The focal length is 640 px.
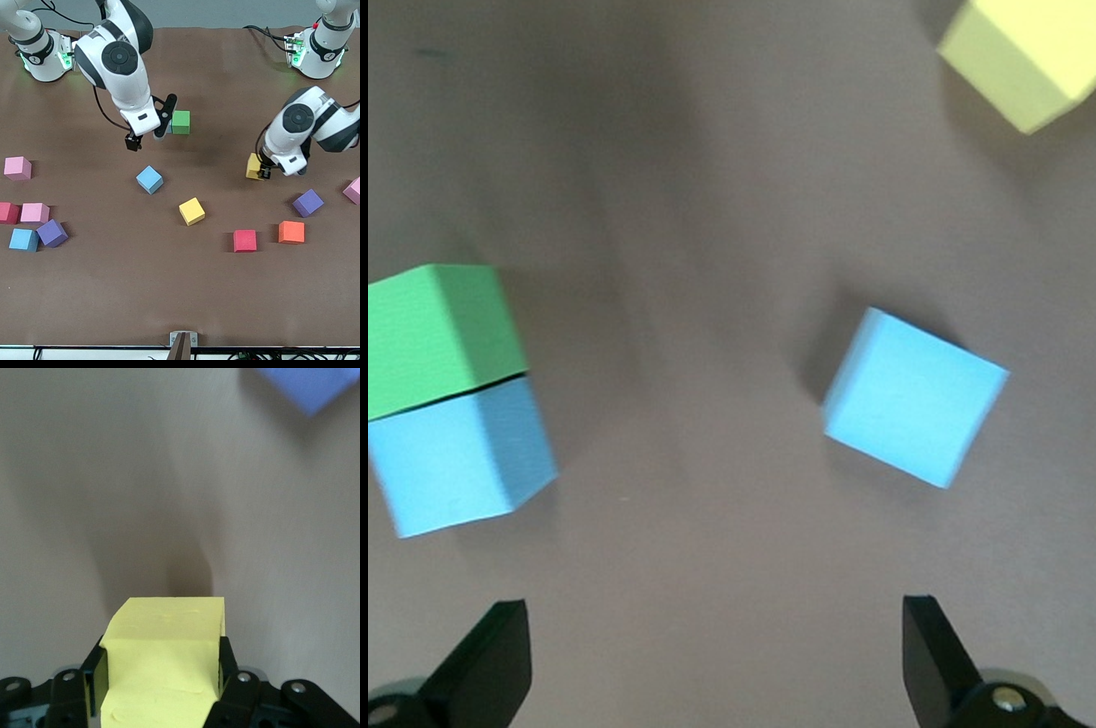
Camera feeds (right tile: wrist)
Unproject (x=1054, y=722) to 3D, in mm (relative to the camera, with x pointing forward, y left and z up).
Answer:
(97, -52, -58)

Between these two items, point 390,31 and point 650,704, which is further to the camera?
point 650,704

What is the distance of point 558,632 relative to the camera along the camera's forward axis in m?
0.38

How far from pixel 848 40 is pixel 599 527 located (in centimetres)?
29.2

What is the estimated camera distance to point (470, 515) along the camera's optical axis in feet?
0.99

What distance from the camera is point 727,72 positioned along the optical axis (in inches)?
12.73

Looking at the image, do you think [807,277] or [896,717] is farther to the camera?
[896,717]

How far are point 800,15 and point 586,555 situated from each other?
31.3 cm

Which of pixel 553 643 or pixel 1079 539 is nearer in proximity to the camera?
pixel 1079 539

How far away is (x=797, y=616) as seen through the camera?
1.177ft

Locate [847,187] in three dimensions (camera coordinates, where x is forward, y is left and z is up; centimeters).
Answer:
(32.3, -5.9, 9.0)

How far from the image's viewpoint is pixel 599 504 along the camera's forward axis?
1.185ft

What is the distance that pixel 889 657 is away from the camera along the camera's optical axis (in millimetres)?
356

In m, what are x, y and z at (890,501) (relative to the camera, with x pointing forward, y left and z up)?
(0.344, -0.088, -0.076)

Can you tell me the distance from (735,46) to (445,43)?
6.00 inches

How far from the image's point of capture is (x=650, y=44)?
0.33 m

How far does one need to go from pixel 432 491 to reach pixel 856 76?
0.29 meters

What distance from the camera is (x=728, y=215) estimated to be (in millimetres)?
331

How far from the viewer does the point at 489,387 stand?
31.4cm

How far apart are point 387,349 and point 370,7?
189 millimetres

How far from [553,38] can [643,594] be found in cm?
30.7
